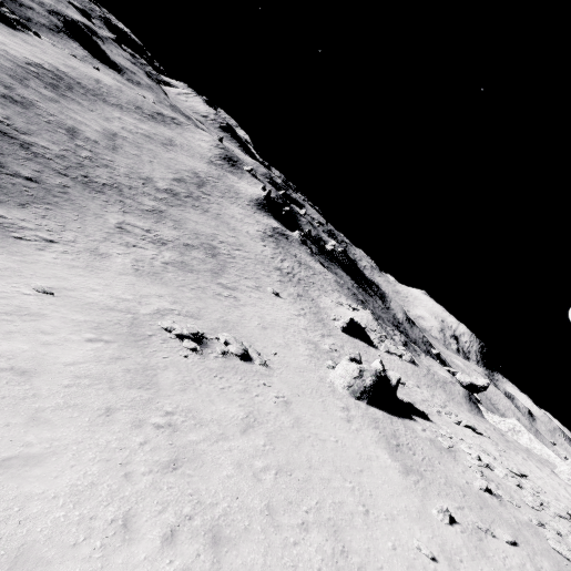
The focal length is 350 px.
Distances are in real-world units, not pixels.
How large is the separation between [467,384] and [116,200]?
172 feet

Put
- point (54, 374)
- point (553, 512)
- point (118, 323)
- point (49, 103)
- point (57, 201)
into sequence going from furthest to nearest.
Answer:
point (49, 103)
point (57, 201)
point (553, 512)
point (118, 323)
point (54, 374)

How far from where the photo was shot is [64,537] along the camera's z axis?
685 cm

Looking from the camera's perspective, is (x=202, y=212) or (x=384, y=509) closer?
(x=384, y=509)

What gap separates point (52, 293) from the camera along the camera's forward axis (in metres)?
17.2

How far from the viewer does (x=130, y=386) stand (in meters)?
13.1

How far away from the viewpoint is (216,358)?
19.5m

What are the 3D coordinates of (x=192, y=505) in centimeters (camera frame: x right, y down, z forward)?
(-253, 598, 908)

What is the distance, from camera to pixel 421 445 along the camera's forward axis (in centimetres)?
2092

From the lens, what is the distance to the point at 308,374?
24238mm

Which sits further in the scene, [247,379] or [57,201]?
[57,201]

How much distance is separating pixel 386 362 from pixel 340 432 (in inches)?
1073

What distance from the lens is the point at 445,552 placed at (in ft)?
39.0

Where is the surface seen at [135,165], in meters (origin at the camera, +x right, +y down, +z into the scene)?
(-24.66, -19.48, 58.07)

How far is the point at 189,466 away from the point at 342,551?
5.14 metres

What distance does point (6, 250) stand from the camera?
19.1 m

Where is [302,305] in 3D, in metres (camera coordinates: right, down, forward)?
(2.16, 2.87, 48.63)

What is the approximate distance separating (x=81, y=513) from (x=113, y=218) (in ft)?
108

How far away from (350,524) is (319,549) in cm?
201

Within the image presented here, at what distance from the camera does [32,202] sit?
26668mm

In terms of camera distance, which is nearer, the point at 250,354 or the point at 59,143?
the point at 250,354

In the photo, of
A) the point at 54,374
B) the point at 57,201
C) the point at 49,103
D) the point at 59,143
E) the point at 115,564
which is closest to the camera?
the point at 115,564

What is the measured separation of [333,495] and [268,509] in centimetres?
316
